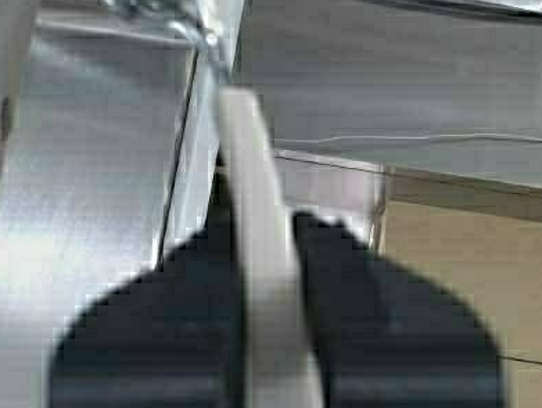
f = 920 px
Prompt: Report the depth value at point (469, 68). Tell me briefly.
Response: It's about 1.37 metres away.

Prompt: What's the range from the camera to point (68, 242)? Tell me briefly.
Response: It's 0.68 metres away.

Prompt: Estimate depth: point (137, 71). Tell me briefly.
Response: I'd estimate 0.68 metres.

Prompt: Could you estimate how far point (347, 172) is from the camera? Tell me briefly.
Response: 1.44 metres.

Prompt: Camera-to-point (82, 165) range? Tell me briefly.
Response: That's 0.69 metres.

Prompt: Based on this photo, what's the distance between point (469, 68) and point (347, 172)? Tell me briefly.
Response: About 0.24 metres, straight-line.

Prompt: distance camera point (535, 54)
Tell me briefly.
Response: 1.36 metres, roughly.

